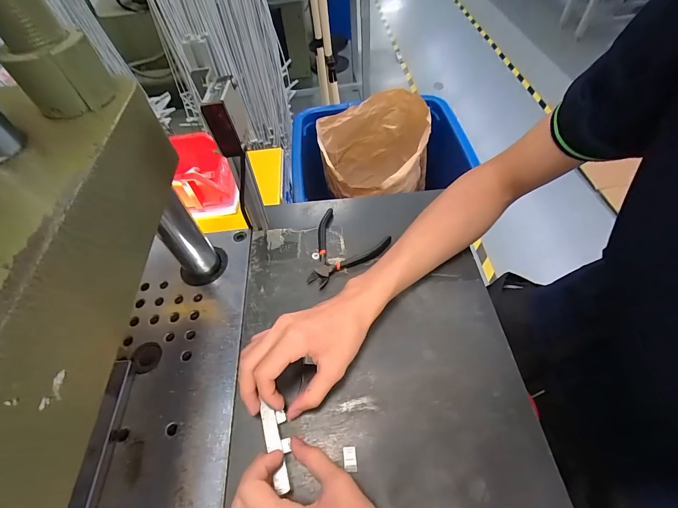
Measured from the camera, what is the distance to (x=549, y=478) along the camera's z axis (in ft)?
0.935

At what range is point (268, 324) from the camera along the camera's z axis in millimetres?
383

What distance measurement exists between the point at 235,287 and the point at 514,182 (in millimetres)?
371

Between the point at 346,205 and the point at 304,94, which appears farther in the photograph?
the point at 304,94

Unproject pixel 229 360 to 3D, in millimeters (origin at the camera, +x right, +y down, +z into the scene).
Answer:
(-122, 119, 361)

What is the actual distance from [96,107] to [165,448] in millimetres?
306

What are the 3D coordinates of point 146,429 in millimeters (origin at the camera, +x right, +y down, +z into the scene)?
(-194, 177, 327)

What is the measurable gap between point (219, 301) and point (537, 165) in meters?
0.413

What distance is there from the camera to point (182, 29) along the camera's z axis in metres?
0.955

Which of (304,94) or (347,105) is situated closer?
(347,105)

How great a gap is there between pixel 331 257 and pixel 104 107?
0.922 feet

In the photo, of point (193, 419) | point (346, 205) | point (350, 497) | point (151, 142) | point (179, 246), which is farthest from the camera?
point (346, 205)

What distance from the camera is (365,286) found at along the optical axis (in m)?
0.354

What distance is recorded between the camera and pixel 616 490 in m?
0.369

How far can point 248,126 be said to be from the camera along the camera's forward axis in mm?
1368

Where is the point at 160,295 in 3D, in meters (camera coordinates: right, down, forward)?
(-0.232, 0.054, 0.422)

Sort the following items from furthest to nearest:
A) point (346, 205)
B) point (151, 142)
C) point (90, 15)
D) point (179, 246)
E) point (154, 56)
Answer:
point (154, 56) > point (90, 15) > point (346, 205) > point (179, 246) > point (151, 142)

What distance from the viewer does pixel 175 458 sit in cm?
30.9

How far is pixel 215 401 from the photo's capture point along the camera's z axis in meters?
0.337

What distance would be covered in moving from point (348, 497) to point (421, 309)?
20.7 cm

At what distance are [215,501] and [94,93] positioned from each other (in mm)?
346

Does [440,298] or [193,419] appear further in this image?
[440,298]

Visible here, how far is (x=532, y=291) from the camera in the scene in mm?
544
